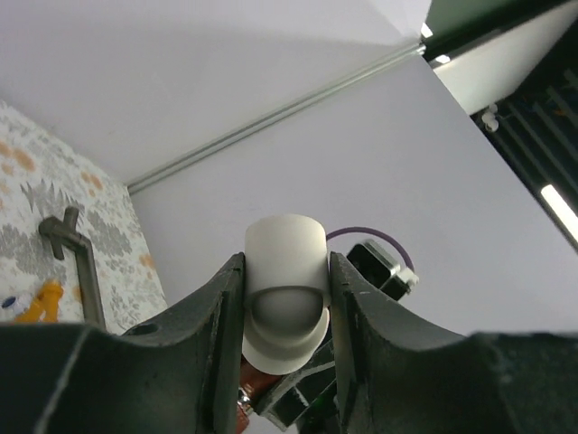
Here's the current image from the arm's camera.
point 444,142 depth from viewpoint: 0.951 m.
distance from camera to point 307,131: 1.000 m.
point 105,227 distance to camera: 0.724 m.
point 455,372 camera depth: 0.041 m.
depth reading for point 343,47: 0.902 m.
point 360,19 depth: 0.841 m.
point 134,85 range from camera: 0.705 m.
